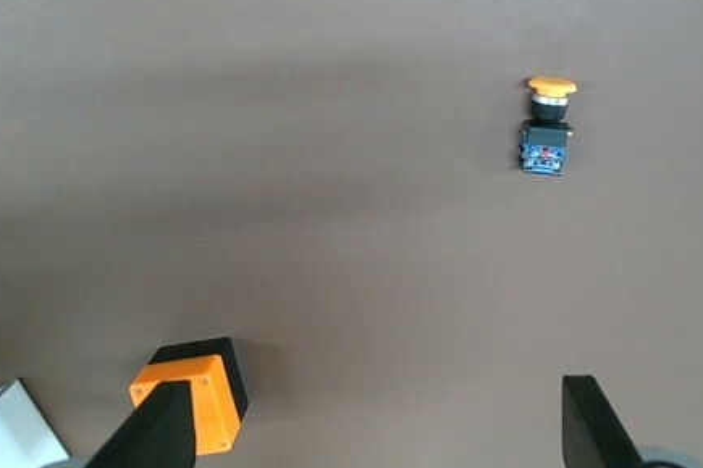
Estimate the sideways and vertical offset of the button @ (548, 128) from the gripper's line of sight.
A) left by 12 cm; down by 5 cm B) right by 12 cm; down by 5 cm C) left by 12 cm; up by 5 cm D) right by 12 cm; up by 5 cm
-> D
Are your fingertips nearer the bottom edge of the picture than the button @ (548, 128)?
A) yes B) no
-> A
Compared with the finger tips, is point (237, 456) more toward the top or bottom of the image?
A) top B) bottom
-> B
